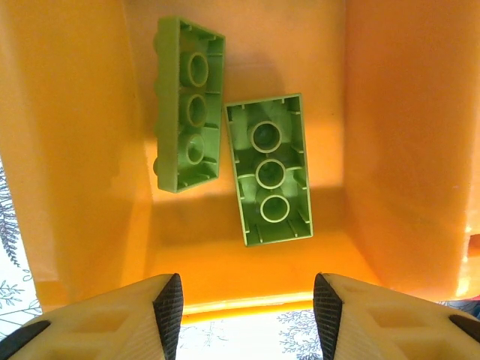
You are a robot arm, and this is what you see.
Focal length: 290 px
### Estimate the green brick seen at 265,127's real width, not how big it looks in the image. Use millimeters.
Roughly 30 millimeters

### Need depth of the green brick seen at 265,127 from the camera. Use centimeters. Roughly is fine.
Roughly 12 centimeters

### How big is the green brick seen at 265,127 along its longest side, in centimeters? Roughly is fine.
Roughly 6 centimeters

